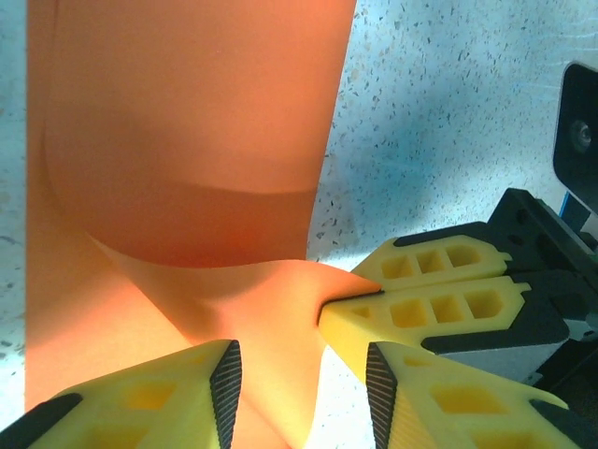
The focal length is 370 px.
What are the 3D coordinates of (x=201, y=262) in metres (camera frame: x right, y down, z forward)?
(-0.032, 0.013, 0.120)

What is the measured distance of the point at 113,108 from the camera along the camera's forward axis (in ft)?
0.293

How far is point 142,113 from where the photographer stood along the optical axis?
0.310 ft

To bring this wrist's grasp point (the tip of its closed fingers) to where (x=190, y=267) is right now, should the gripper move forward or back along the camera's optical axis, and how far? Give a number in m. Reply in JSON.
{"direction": "forward", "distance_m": 0.025}

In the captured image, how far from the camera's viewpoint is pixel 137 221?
102mm

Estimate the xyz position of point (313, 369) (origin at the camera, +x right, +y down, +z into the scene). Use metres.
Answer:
(0.006, 0.063, 0.157)

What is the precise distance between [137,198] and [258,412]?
0.351ft

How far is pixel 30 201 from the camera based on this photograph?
0.084 meters

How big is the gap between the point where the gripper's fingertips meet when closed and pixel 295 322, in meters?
0.043

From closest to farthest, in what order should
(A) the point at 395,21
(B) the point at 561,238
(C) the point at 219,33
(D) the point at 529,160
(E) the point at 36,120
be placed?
(E) the point at 36,120
(C) the point at 219,33
(B) the point at 561,238
(A) the point at 395,21
(D) the point at 529,160

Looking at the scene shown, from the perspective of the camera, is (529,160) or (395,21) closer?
(395,21)

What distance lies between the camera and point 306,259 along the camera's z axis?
157 mm

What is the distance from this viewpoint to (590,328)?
103 mm

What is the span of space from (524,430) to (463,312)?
6.1 centimetres

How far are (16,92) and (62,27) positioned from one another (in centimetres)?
1.7

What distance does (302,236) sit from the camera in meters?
0.151

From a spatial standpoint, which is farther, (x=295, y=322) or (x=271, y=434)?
(x=271, y=434)

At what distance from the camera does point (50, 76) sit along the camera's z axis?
79 millimetres

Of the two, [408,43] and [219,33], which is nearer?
[219,33]

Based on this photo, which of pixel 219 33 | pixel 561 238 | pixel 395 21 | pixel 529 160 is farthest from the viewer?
pixel 529 160

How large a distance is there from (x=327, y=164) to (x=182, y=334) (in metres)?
0.084

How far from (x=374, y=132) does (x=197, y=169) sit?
8.8 centimetres

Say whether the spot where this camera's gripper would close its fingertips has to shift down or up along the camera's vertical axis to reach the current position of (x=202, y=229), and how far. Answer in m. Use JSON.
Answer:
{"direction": "up", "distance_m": 0.032}

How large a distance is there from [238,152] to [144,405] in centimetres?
7.6

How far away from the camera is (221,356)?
78 millimetres

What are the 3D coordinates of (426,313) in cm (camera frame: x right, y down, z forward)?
(4.1, 2.8, 11.5)

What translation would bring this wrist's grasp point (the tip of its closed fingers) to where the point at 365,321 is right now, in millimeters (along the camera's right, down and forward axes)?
(20, -3, 25)
